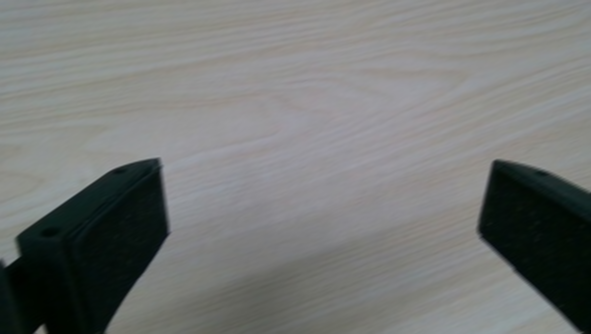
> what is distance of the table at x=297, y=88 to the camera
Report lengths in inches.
The depth of the table at x=297, y=88 is 7.5 in.
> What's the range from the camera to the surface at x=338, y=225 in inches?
The camera's distance to the surface at x=338, y=225 comes out to 6.1 in.
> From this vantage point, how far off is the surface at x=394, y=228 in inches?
The surface at x=394, y=228 appears at a camera distance of 6.2 in.
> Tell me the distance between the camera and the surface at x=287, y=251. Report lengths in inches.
Relative to the camera, the surface at x=287, y=251 sits at a depth of 5.8 in.
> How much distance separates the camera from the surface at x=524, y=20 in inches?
In camera coordinates, the surface at x=524, y=20 has a depth of 9.5 in.
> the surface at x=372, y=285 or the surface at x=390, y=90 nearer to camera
In the depth comparison of the surface at x=372, y=285 and the surface at x=390, y=90, the closer one is the surface at x=372, y=285.
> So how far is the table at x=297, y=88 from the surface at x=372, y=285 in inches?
The segment joining the table at x=297, y=88 and the surface at x=372, y=285 has a length of 4.5 in.
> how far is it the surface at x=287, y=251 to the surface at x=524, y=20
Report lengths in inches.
The direct distance between the surface at x=287, y=251 and the surface at x=524, y=20 works out to 9.8 in.
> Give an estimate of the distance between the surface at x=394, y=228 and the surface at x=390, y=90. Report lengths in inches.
Going straight from the surface at x=394, y=228 to the surface at x=390, y=90 covers 3.4 in.
